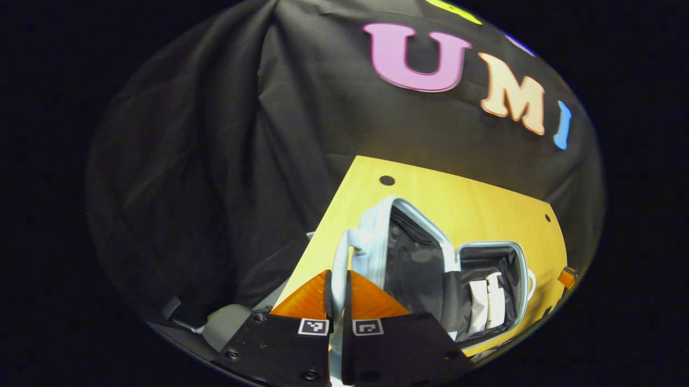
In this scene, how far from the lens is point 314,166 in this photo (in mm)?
786

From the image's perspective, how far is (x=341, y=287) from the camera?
108 mm

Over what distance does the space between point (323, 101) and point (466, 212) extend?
2.251 ft

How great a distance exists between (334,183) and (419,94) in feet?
1.956

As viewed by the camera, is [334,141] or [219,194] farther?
[334,141]

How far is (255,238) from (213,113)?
1.926 feet

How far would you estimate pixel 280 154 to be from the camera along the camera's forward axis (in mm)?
736

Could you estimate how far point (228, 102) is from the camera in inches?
17.23

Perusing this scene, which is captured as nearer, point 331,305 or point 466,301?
point 331,305

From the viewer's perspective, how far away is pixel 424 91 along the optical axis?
449mm

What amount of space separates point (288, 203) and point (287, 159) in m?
0.246

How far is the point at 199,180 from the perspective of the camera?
16.61 inches

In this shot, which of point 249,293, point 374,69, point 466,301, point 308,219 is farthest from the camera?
point 308,219

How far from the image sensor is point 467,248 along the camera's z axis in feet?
0.968

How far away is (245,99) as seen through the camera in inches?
19.59

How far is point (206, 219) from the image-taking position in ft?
1.483

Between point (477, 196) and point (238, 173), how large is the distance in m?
0.912

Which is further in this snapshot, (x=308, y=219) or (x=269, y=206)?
(x=308, y=219)

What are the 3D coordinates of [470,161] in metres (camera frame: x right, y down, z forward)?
(0.510, -0.150, 0.570)

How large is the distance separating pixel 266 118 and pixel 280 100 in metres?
0.108

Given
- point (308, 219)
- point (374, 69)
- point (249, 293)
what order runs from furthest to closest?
1. point (308, 219)
2. point (249, 293)
3. point (374, 69)

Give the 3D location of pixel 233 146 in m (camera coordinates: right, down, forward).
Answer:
(-0.403, -0.198, 0.524)

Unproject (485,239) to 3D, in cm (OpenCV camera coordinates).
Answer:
(41.8, 15.3, 38.0)
